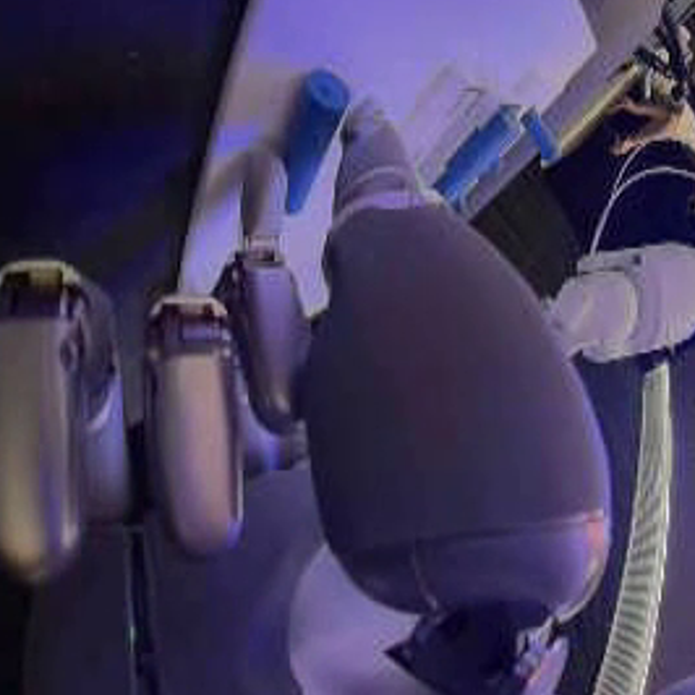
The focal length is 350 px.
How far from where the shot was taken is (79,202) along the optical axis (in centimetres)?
7.9

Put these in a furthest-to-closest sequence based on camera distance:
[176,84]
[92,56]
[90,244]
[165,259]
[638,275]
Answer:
[638,275], [165,259], [90,244], [176,84], [92,56]

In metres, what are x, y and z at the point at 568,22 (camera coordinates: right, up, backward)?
(0.152, 0.162, -0.163)

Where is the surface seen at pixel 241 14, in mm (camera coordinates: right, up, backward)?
(-25, 62, -64)

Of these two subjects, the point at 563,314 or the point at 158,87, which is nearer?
the point at 158,87

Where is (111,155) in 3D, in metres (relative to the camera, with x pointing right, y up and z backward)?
(-0.064, 0.039, -0.074)

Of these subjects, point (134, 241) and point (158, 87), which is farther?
point (134, 241)

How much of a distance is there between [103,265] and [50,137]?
0.06 m

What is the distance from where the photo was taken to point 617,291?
13.83 inches

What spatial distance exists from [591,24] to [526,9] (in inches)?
6.04

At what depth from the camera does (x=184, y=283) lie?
0.15 meters

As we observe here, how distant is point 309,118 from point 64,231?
0.273 ft

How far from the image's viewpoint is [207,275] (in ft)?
0.53

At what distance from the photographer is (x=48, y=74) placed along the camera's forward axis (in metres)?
0.05

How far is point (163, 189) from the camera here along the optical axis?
0.323 feet

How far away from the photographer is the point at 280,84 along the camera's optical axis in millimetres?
88

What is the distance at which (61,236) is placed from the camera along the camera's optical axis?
8.4 cm

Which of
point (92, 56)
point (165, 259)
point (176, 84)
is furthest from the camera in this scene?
point (165, 259)

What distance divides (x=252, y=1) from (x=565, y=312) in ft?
1.42

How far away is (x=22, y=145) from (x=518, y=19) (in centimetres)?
20.3

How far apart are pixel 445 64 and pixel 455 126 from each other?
3.5cm

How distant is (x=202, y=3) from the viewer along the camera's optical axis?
56 mm

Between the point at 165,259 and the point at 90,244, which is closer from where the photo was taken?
the point at 90,244
